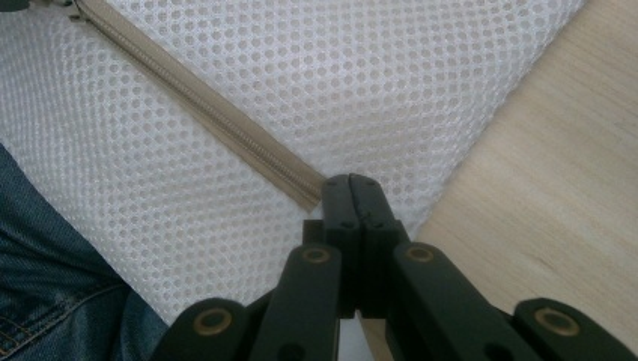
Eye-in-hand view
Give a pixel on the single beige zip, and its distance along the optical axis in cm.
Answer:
203,101, 10.3 centimeters
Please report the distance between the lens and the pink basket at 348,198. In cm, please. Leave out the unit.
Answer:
Not in view.
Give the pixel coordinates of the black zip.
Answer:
Can't see any black zip.
